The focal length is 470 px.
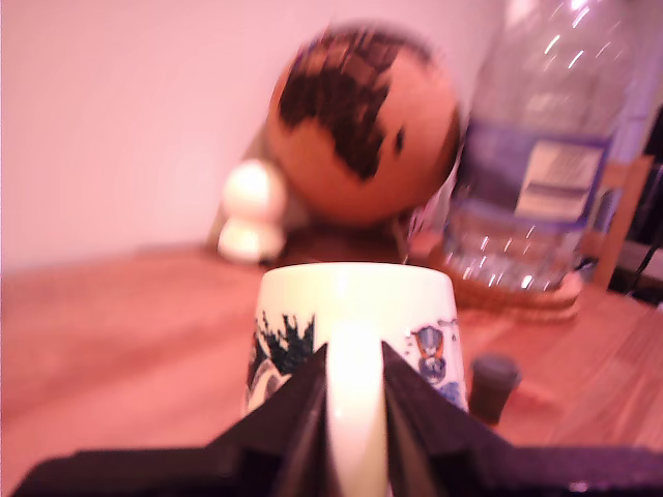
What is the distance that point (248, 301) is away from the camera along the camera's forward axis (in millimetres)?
474

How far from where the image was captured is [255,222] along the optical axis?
54.9 centimetres

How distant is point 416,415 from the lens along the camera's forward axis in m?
0.091

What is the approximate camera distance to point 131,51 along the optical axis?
1.545 feet

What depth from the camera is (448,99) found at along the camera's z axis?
1.670 feet

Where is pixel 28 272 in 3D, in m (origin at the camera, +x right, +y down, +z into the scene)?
(-0.313, 0.015, 0.469)

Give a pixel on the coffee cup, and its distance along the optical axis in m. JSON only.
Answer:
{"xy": [358, 311], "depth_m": 0.133}

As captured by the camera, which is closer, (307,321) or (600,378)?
(307,321)

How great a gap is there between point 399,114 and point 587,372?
0.310 m

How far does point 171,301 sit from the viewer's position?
45.4 cm

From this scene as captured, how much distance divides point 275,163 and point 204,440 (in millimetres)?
353

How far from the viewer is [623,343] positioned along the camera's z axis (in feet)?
1.644

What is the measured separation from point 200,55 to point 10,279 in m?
0.303

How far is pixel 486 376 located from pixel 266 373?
23.5 centimetres

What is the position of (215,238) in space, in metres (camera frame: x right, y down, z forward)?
(-0.170, -0.026, 0.627)

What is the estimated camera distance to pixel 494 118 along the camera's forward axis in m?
0.476

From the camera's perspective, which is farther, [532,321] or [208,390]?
[532,321]

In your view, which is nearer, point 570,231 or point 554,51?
point 554,51
